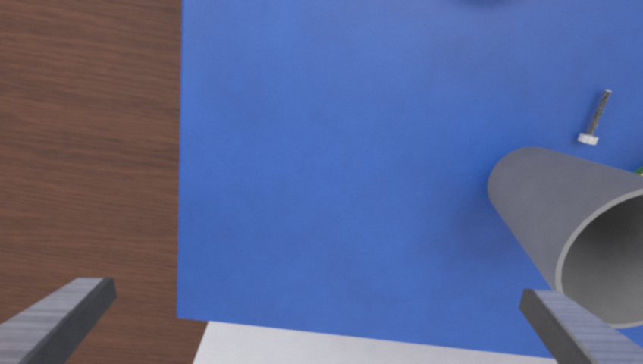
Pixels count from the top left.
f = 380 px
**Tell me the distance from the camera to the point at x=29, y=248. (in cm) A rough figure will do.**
116 cm

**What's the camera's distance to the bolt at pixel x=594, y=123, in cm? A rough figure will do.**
27 cm

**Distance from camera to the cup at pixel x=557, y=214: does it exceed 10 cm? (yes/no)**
Yes

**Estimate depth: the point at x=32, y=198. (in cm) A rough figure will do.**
110 cm

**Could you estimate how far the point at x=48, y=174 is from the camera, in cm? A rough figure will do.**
108 cm

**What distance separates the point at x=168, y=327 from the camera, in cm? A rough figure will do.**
128 cm

